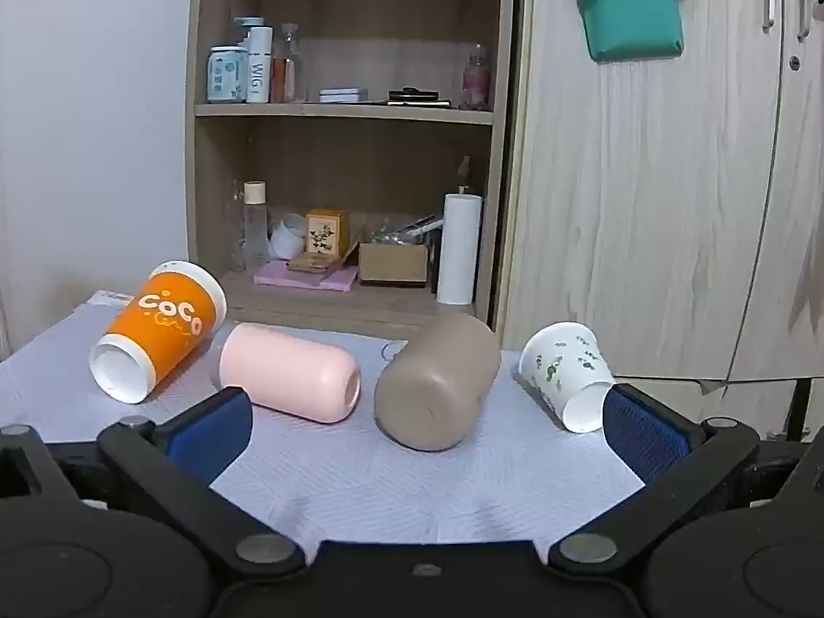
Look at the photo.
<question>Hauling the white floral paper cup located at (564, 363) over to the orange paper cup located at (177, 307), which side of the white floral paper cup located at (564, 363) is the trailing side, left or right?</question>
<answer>right</answer>
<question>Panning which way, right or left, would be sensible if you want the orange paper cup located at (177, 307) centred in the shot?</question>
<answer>left</answer>
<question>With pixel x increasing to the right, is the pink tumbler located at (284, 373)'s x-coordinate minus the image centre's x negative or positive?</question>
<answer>negative</answer>
